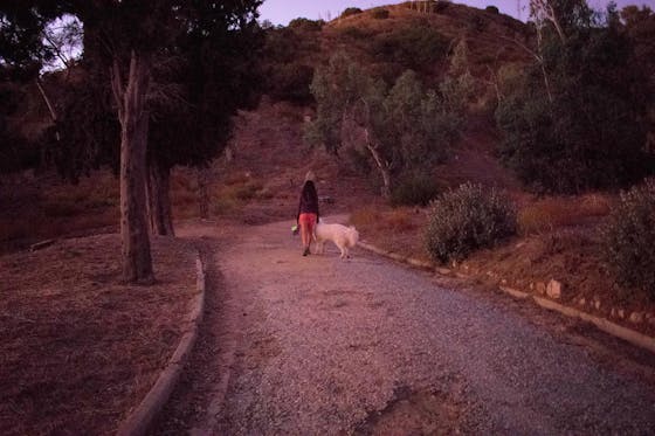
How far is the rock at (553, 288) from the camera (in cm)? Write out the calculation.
Edges: (554, 279), (554, 299)
Real size: about 27.5 cm
Size in the image = 299 - 279 = 20 px
Focal length: about 520 px
Depth = focal length * real size / size in the image = 520 * 27.5 / 20 = 715.0 cm
